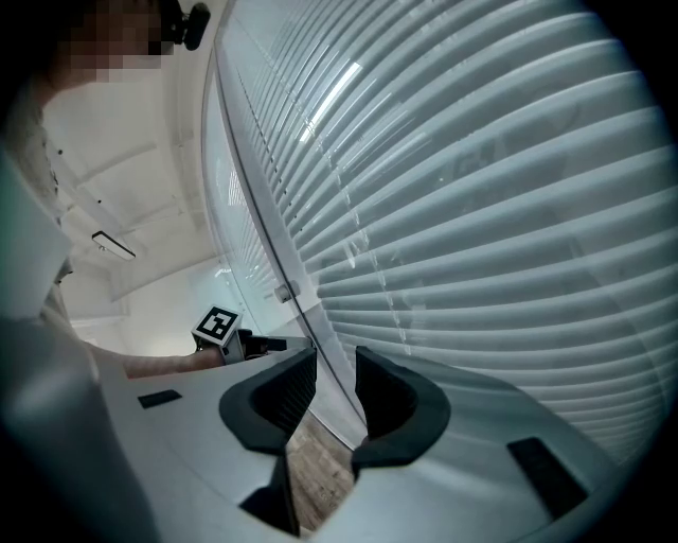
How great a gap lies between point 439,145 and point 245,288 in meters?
1.15

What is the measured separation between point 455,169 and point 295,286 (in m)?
0.27

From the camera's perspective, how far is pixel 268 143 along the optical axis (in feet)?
0.75

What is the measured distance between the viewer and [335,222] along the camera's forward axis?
18.9cm

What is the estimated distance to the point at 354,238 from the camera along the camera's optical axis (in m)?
0.18

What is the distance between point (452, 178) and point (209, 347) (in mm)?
338

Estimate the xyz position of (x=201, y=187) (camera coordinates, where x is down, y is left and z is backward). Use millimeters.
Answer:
(-850, 1417, -1259)

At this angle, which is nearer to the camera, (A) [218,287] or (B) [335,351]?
(B) [335,351]

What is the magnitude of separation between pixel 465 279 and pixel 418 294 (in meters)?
0.04

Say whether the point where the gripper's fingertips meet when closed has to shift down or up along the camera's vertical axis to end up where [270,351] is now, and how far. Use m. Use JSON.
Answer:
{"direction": "down", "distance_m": 0.080}

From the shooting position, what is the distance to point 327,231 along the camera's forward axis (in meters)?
0.20

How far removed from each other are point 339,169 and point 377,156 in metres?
0.05

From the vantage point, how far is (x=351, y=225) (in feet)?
0.57

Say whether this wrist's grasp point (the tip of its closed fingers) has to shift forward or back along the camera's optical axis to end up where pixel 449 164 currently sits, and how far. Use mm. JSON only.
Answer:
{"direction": "back", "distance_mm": 21}

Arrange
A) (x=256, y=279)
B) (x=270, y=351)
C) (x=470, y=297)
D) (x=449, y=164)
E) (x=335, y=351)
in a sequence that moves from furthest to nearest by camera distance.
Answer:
(x=256, y=279)
(x=335, y=351)
(x=270, y=351)
(x=470, y=297)
(x=449, y=164)

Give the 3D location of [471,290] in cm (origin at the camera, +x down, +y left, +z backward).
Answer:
(1.7, -10.5, -10.3)

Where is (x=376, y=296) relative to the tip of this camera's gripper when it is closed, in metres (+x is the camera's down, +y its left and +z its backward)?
(-0.021, -0.052, -0.077)

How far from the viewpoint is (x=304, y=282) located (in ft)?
0.93

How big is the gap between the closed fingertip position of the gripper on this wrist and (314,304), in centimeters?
18.2

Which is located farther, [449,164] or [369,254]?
[369,254]

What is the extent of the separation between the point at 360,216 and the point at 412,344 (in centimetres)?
15.4

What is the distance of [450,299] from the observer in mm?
119

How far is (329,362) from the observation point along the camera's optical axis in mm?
284

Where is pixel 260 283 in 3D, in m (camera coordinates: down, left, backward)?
(0.056, 0.295, -0.569)

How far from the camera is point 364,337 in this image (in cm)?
22.7

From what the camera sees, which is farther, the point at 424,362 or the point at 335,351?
the point at 335,351

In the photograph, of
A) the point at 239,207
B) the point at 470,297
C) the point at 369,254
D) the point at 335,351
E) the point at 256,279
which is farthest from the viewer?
the point at 256,279
